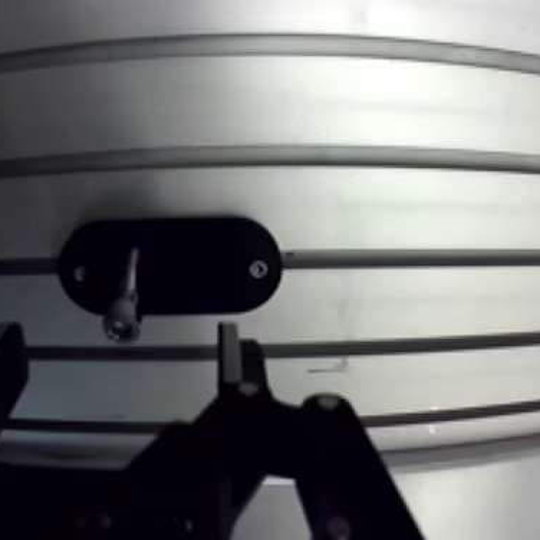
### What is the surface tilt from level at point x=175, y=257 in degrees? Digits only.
5

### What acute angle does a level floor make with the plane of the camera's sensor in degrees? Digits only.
24

